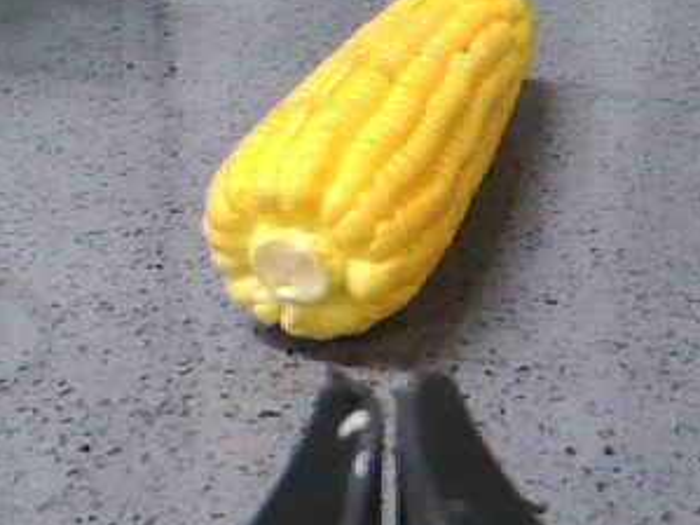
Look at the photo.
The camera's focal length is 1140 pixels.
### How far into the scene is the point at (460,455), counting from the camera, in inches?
3.8 in

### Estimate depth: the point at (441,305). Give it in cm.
26.8 cm

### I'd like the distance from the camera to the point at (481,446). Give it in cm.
10.0 cm

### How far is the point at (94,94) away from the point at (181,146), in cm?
4.8 cm

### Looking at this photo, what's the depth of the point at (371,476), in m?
0.095 m

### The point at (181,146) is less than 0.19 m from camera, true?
No

